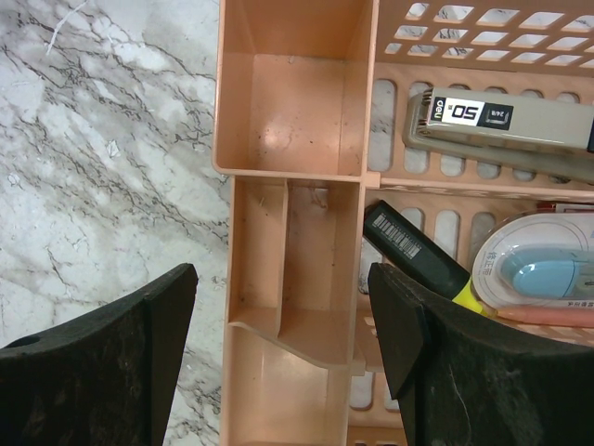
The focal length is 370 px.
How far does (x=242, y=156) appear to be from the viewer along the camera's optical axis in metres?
0.213

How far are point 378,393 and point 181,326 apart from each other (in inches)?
6.74

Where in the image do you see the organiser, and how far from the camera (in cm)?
(297,121), 23.3 cm

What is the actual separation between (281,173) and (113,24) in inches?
6.81

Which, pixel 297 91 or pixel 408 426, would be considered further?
pixel 297 91

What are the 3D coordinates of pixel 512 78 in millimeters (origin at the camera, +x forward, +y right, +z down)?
(229, 136, -92)

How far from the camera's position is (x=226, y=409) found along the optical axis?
0.667ft

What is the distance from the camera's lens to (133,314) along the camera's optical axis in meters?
0.091

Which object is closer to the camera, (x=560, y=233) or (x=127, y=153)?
(x=560, y=233)

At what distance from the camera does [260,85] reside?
0.759ft

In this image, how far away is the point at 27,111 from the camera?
0.233 m

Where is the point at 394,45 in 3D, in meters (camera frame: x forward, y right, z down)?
(0.208, 0.055, -0.103)

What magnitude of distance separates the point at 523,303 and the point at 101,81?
0.305 m

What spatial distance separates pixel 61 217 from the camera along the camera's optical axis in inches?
9.38

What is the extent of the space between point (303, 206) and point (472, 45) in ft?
0.424

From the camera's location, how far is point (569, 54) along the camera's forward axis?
0.650ft

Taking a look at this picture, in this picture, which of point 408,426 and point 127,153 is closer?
point 408,426

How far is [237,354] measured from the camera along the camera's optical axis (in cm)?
20.7
